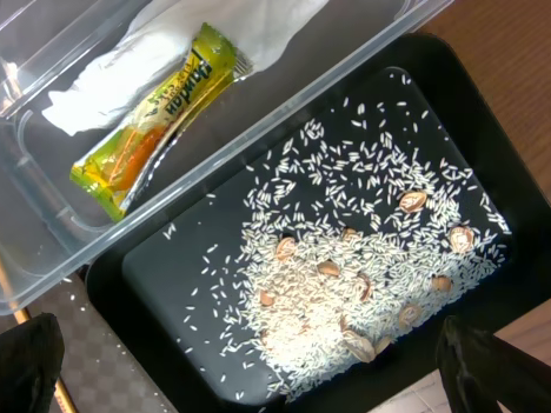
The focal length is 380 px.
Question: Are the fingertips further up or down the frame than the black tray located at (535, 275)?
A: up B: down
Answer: B

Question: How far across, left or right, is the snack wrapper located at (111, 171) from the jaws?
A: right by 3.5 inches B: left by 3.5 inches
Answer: B

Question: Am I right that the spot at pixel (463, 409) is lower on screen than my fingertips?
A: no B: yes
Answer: B

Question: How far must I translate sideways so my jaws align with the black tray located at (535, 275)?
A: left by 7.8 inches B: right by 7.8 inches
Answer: B

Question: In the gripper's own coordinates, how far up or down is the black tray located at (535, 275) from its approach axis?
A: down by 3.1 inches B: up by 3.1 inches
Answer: A

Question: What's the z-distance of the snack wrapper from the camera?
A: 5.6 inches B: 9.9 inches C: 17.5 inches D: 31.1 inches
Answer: B

